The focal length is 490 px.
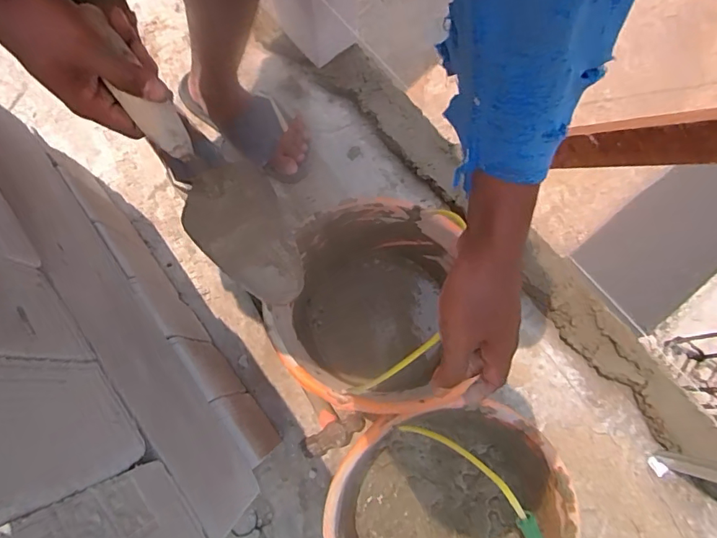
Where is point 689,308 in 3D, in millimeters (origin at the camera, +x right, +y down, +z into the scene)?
(798, 95, 1175)

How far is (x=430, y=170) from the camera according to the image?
0.87 meters

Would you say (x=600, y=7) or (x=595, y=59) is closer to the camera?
(x=600, y=7)

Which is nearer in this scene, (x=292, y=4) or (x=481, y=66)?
(x=481, y=66)

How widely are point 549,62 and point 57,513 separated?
375 mm

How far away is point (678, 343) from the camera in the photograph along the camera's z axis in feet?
3.76

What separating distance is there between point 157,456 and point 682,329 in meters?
1.20

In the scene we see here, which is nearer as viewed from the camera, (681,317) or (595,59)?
(595,59)

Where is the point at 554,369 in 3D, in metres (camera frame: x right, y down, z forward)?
(0.333, 0.171, 0.827)

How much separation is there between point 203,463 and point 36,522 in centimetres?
24.3

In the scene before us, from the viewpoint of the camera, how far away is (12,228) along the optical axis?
0.43m

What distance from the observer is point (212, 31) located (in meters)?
0.66

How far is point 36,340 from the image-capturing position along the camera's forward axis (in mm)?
358

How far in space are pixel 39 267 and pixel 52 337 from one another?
0.295 feet

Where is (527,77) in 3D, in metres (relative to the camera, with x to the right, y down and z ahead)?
(0.100, -0.114, 0.290)

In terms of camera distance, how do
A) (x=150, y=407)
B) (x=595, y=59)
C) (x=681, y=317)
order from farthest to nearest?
1. (x=681, y=317)
2. (x=150, y=407)
3. (x=595, y=59)

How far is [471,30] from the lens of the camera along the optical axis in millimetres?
295

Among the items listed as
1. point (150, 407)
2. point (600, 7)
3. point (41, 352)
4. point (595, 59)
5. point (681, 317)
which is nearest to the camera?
point (600, 7)

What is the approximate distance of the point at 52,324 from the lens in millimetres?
391

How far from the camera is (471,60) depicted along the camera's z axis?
0.31 metres

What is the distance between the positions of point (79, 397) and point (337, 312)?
1.527ft

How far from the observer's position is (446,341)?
14.73 inches

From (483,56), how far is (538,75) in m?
0.03
